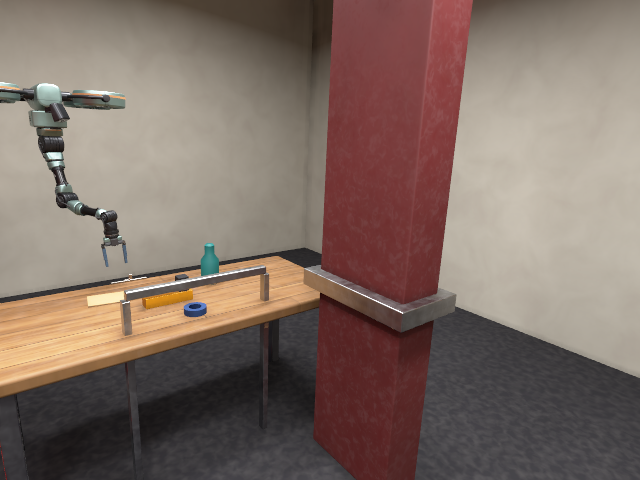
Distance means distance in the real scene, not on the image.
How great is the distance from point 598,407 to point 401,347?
177.7cm

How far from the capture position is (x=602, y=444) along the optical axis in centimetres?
221.0

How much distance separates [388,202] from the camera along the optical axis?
5.061 ft

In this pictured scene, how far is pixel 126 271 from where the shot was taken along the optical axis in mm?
4344

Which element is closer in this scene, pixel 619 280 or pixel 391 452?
pixel 391 452

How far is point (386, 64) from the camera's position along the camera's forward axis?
1470mm

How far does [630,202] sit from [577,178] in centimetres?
37.3

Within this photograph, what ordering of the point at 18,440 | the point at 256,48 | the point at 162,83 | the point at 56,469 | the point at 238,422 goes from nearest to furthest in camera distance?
1. the point at 18,440
2. the point at 56,469
3. the point at 238,422
4. the point at 162,83
5. the point at 256,48

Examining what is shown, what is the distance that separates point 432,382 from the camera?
8.879ft

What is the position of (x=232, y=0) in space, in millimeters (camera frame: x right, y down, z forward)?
(-940, -2574, 4415)

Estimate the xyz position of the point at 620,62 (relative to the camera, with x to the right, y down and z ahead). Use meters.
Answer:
(2.002, -1.182, 2.736)

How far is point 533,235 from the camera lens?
10.880ft

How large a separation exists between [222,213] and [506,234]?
121.84 inches

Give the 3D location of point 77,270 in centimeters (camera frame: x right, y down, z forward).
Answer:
(-239.0, 30.1, 404.8)

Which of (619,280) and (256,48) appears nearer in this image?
(619,280)

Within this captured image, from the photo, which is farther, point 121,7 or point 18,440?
point 121,7

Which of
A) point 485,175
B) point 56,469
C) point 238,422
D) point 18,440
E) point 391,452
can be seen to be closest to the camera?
point 18,440

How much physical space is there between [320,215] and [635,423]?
3.818m

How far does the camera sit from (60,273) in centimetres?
396.1

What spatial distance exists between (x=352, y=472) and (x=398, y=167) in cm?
142.3

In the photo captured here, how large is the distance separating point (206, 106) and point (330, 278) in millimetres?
3400

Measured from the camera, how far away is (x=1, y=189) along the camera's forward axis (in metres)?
3.538

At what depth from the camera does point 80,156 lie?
151.64 inches
